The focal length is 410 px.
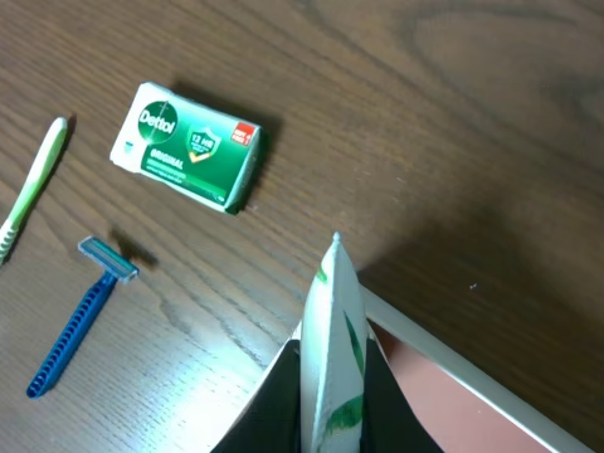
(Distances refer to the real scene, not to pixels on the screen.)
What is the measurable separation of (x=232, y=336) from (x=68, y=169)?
169mm

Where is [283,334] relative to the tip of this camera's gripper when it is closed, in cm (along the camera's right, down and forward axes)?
(-1.7, 3.3, 16.2)

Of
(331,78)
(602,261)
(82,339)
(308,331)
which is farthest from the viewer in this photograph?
(82,339)

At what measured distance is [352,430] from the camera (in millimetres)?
67

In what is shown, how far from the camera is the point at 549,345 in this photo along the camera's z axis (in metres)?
0.222

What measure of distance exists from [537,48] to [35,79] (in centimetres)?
34.9

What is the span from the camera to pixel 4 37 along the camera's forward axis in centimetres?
32.4

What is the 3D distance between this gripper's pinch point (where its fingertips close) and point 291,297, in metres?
0.164

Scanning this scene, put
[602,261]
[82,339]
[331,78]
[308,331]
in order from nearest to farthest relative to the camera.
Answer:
[308,331]
[602,261]
[331,78]
[82,339]

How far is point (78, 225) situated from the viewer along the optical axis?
0.295 m

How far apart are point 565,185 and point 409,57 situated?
12.2 cm

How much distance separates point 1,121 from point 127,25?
0.393 ft

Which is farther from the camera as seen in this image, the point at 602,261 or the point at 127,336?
the point at 127,336

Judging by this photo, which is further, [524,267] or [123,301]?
[123,301]

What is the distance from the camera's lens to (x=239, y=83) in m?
0.277

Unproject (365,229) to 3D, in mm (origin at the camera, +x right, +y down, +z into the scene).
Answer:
(40, 2, 251)

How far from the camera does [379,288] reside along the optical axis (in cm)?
24.6

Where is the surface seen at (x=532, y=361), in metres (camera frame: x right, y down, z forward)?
(0.132, 0.077, 0.223)

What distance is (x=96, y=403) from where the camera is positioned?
0.921 ft

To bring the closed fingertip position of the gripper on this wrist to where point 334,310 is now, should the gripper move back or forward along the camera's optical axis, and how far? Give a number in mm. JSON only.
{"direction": "back", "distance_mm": 19}

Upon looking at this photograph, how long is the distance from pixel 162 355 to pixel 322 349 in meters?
0.230

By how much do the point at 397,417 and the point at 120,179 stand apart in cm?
27.7

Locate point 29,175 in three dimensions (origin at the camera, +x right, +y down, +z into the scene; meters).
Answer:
(-0.191, -0.036, 0.297)

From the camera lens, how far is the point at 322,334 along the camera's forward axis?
0.246 feet

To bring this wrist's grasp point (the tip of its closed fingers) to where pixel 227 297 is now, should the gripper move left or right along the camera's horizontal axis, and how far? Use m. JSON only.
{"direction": "left", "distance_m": 0.054}

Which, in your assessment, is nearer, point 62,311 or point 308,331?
point 308,331

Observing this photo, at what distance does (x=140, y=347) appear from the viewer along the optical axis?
0.909ft
